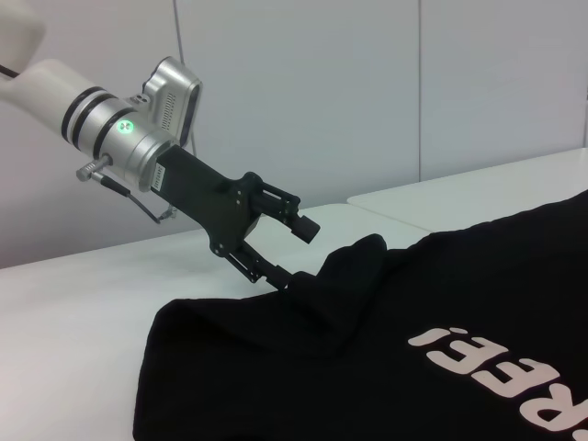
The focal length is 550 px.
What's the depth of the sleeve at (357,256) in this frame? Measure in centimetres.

56.1 centimetres

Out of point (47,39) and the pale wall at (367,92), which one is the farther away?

the pale wall at (367,92)

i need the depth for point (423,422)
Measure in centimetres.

33.3 centimetres

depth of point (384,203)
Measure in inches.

33.8 inches

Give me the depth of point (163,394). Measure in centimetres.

37.9 centimetres

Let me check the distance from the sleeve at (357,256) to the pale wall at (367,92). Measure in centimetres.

43.8 centimetres

